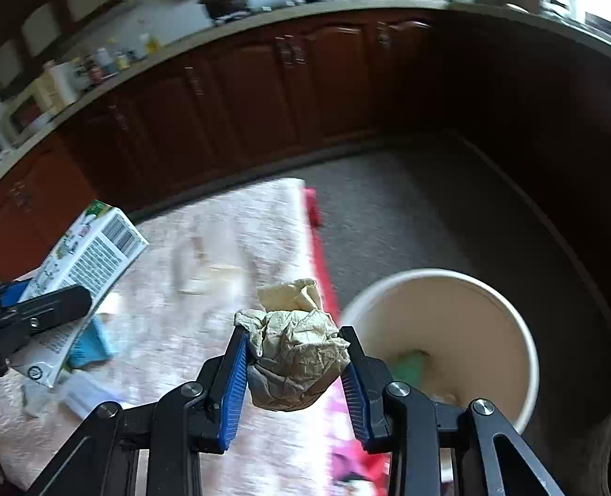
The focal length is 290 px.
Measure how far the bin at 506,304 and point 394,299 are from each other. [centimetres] The distance is about 16.2 centimetres.
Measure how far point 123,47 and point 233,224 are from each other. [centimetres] The distance is about 162.5 centimetres.
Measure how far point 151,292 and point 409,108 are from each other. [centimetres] The distance is about 145.8 centimetres.
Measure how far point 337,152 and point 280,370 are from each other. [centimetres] The distance is about 145.5 centimetres.
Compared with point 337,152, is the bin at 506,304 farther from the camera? Nope.
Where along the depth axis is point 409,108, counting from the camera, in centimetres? Looks like 130.6 centimetres.
